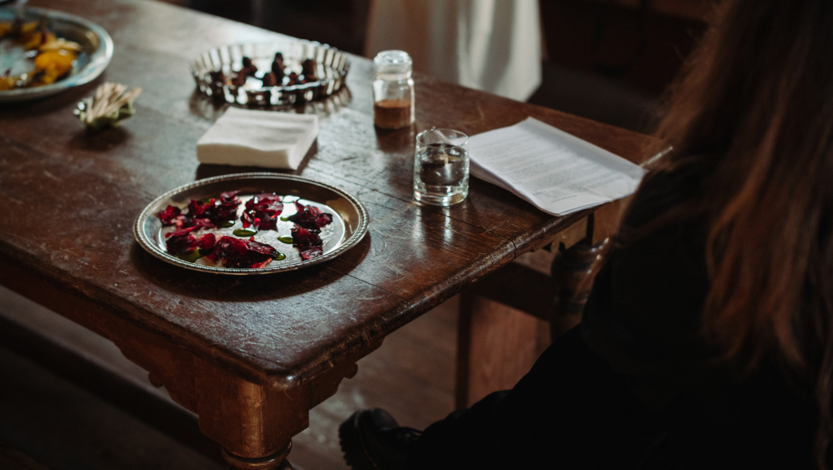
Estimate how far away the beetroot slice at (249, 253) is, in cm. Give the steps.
Endpoints: (214, 249), (276, 257)
Actual size ≈ 7.7 cm
Size in pixels = sqrt((276 - 214)^2 + (257 - 249)^2) = 63 px
Focal length ≈ 740 px
Depth = focal length * actual size / size in pixels = 740 * 7.7 / 63 = 90.4 cm
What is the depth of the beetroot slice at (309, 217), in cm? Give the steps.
Endpoints: (293, 202), (332, 220)
Actual size ≈ 5.7 cm
Size in pixels = sqrt((332 - 293)^2 + (220 - 202)^2) = 43 px
Depth = focal length * actual size / size in pixels = 740 * 5.7 / 43 = 98.1 cm
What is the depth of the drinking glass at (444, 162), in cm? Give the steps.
Endpoints: (442, 128), (442, 206)
Actual size ≈ 11.0 cm
Size in pixels = 206 - 128 = 78 px
Depth = focal length * actual size / size in pixels = 740 * 11.0 / 78 = 104.4 cm
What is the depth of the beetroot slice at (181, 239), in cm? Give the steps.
Endpoints: (165, 241), (197, 241)
Actual size ≈ 3.9 cm
Size in pixels = 197 - 165 = 32 px
Depth = focal length * actual size / size in pixels = 740 * 3.9 / 32 = 90.2 cm
